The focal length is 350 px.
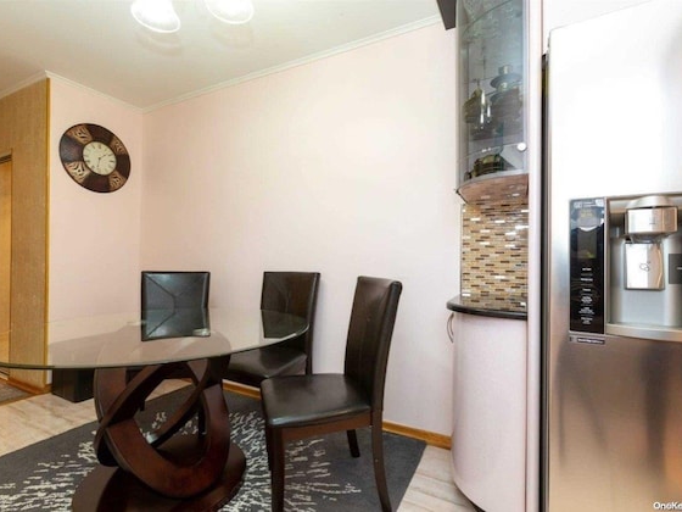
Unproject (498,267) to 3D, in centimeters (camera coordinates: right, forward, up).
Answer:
(87, 194, -6)

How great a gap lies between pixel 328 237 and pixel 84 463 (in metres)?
1.85

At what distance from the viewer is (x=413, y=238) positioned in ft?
7.00

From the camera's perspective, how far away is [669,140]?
92 centimetres

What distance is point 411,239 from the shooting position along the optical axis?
7.02 ft

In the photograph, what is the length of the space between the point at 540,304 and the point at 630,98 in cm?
63

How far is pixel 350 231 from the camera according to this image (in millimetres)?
2326

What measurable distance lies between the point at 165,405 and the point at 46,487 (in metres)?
0.94

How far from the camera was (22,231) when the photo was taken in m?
2.80

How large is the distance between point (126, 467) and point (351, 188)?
1852 mm

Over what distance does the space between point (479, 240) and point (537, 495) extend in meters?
1.19

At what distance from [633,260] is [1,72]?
13.5 feet

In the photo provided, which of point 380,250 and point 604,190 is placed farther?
point 380,250

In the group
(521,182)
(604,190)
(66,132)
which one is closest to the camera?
(604,190)

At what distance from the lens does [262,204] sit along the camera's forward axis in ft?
8.81

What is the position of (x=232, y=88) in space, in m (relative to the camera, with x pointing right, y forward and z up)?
(-0.91, 2.84, 1.39)

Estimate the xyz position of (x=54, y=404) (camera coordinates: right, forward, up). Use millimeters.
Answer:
(-2133, 2489, -1100)

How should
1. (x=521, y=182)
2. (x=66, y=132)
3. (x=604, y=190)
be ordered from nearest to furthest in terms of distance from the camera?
1. (x=604, y=190)
2. (x=521, y=182)
3. (x=66, y=132)

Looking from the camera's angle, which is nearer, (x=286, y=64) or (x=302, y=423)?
(x=302, y=423)

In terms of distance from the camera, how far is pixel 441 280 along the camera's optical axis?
6.73 ft

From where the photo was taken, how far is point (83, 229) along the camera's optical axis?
2900 millimetres

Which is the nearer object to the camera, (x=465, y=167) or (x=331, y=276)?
(x=465, y=167)

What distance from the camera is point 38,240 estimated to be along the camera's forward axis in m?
2.69
